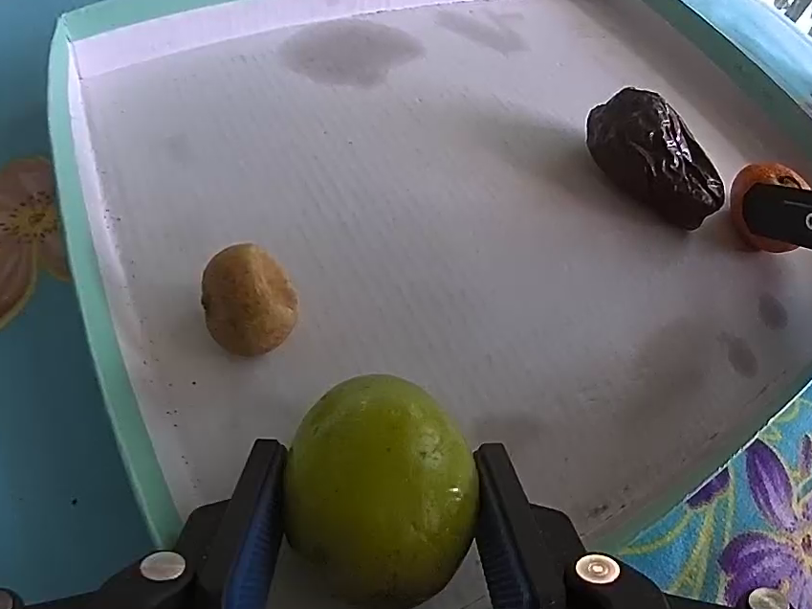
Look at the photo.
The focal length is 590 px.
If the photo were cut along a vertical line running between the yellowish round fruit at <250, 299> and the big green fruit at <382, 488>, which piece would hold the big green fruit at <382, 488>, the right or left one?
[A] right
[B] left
A
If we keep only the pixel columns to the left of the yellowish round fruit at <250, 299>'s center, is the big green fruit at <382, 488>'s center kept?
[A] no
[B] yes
A
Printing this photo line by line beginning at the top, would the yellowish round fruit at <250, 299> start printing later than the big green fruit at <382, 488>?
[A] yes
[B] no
B
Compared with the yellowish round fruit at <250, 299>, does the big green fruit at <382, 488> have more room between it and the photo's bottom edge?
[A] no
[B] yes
A
